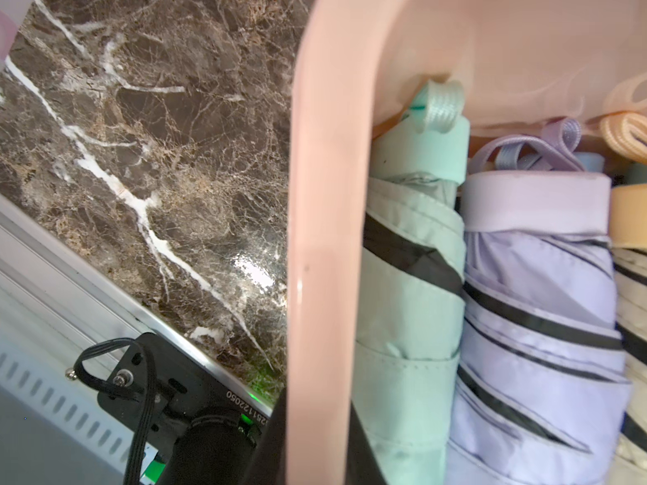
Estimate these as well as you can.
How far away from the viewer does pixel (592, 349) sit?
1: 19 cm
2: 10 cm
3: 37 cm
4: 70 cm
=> 2
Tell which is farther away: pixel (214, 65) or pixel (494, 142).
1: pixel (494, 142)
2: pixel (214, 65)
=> 2
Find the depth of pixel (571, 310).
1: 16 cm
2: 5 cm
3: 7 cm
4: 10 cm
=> 4
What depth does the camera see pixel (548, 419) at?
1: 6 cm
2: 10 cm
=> 2
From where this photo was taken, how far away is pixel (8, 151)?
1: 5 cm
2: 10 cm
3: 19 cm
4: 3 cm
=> 3
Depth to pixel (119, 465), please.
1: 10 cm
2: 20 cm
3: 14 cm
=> 2
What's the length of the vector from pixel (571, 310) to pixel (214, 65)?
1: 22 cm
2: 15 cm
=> 1
